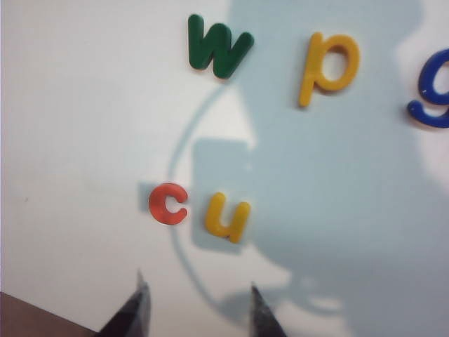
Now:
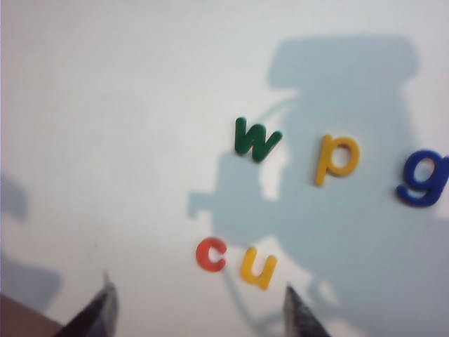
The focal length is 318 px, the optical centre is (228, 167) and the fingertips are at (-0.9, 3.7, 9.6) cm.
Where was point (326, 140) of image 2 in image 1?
[315, 42]
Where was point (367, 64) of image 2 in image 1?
out of view
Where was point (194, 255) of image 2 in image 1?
[147, 205]
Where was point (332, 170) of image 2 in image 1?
[323, 86]
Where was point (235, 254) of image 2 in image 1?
[198, 200]
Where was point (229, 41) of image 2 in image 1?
out of view
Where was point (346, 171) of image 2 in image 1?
[341, 86]
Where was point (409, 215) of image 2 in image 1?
[425, 142]
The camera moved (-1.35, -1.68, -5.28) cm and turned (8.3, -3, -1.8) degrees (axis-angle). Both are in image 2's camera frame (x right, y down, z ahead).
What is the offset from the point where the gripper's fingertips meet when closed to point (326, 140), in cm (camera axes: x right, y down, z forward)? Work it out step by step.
Match in image 1: (315, 42)
Lens distortion: small
Without the rotation = (315, 42) rotated by (-8.3, 3, 1.8) degrees = (332, 94)
Parallax in y = 94 - 140 = -46 px
Pixels from centre = 94 - 167 = -73 px
Depth = (focal length × move down - pixels from centre × move ahead) / parallax = (318 × (-1.68) - (-73) × (-5.28)) / (-46) = (-534.24 - 385.44) / (-46) = -919.68 / (-46) = 20.0 cm
Right of the camera = (x - centre x) × depth / focal length = (326 - 228) × 20.0 / 318 = 6.2 cm
Down from the camera = (y - centre y) × depth / focal length = (140 - 167) × 20.0 / 318 = -1.7 cm
Offset = (right, down, depth) - fingertips = (6.2, -1.7, 20.0) - (-0.9, 3.7, 9.6) = (7.1, -5.4, 10.4) cm
If I closed now, would that point be between the fingertips? no
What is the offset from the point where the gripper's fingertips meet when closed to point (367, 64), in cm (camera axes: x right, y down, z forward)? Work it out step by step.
Match in image 1: out of view, so can't triangulate
Estimated depth ≈ 19.2 cm
Right of the camera = (x - centre x) × depth / focal length = (367 - 228) × 19.2 / 318 = 8.4 cm
Down from the camera = (y - centre y) × depth / focal length = (64 - 167) × 19.2 / 318 = -6.2 cm
Offset = (right, down, depth) - fingertips = (8.4, -6.2, 19.2) - (-0.9, 3.7, 9.6) = (9.3, -9.9, 9.6) cm
If I closed now, would that point be between the fingertips? no
